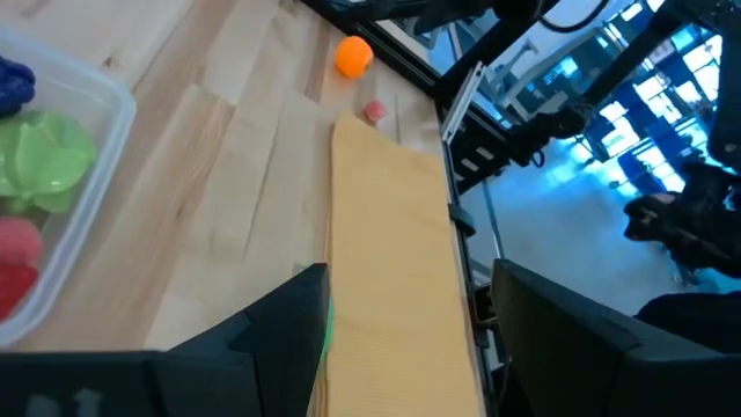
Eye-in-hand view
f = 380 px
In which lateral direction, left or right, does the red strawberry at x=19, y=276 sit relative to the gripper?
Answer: For the red strawberry at x=19, y=276, it's left.
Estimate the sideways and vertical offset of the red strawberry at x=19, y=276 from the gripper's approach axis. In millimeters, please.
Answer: Go 180 mm left and 34 mm down.
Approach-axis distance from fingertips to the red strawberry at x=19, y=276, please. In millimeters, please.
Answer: 59 mm or so.
